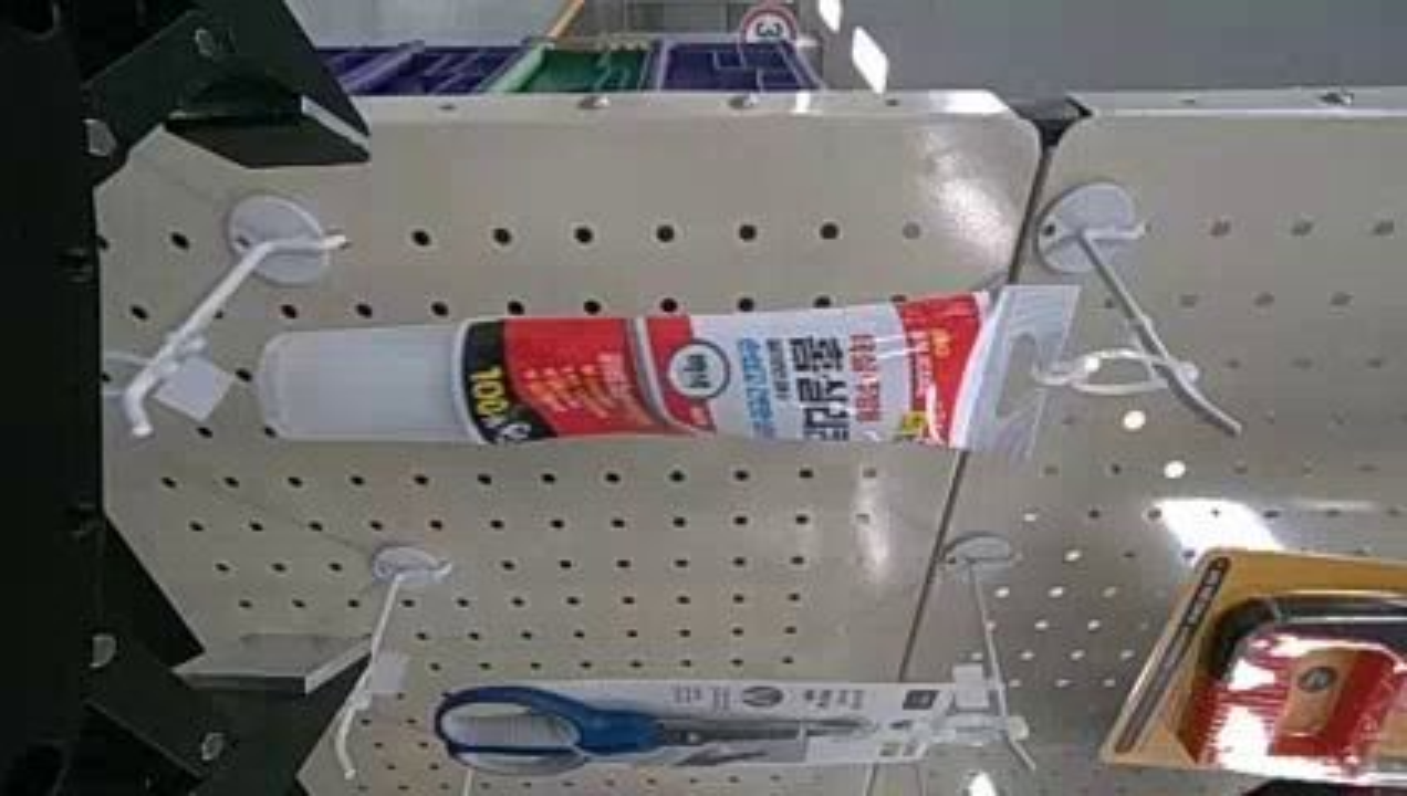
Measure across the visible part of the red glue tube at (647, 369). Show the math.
Real size ≈ 19.4 cm
Opposite edges: (260, 369), (1007, 369)
Size in the image = 1007 - 260 = 747 px
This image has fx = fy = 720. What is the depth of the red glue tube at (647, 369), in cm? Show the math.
Depth = focal length × real size / size in the image = 720 × 19.4 / 747 = 18.7 cm
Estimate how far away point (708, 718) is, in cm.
29.3
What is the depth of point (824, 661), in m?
0.413
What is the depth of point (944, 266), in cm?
26.2
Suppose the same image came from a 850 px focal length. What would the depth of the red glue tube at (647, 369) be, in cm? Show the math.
Depth = focal length × real size / size in the image = 850 × 19.4 / 747 = 22.1 cm
